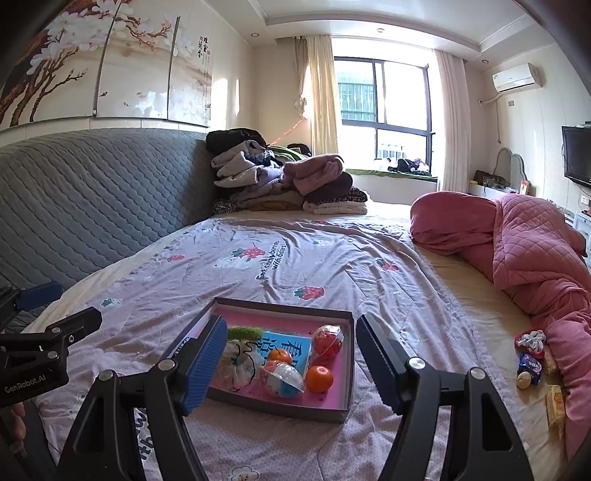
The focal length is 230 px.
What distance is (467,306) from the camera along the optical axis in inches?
17.49

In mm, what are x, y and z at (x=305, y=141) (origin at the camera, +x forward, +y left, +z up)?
(2552, -147, 1463)

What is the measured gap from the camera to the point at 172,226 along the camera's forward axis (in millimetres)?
1073

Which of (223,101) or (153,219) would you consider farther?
(223,101)

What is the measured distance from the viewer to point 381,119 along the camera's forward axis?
2818mm

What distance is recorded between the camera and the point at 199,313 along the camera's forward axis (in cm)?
43.2

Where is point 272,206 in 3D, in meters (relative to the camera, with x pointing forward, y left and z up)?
(1.380, 0.133, 0.327)

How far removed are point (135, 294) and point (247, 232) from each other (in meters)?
0.530

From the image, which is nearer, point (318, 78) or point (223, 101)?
point (223, 101)

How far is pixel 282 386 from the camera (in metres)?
0.261

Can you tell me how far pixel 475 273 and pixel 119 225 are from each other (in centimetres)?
137.0

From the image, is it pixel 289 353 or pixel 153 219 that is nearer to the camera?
pixel 289 353

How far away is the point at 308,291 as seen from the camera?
22.00 inches

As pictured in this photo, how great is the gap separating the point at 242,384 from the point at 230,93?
101.74 inches

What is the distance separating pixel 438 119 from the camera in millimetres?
2263

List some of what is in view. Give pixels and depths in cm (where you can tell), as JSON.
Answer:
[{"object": "pink quilt", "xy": [531, 252]}, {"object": "round clear-wrapped toy", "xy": [283, 374]}, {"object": "pink floor", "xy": [343, 370], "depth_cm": 32.4}]

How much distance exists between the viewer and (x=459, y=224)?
65.9 centimetres

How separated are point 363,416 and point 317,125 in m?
2.740
